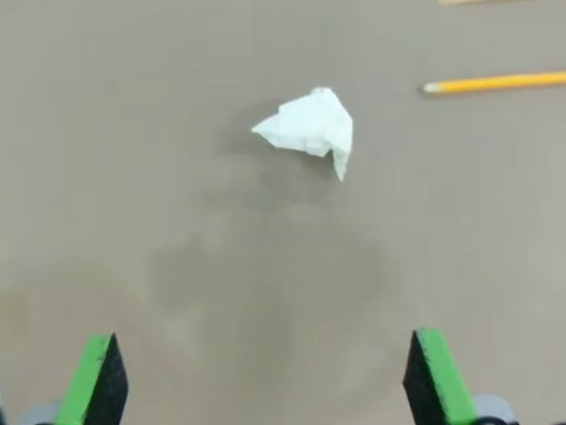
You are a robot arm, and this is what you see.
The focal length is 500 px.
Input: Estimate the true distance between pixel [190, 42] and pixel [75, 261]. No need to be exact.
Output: 7 in.
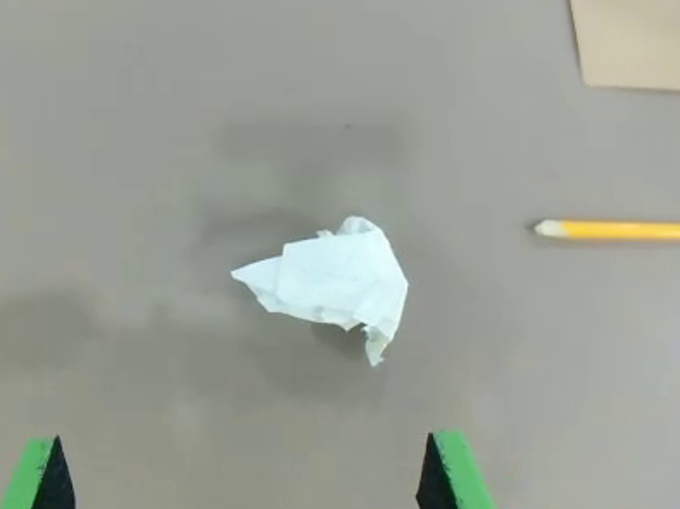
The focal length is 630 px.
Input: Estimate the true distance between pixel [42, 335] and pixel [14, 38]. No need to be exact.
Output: 5 in.
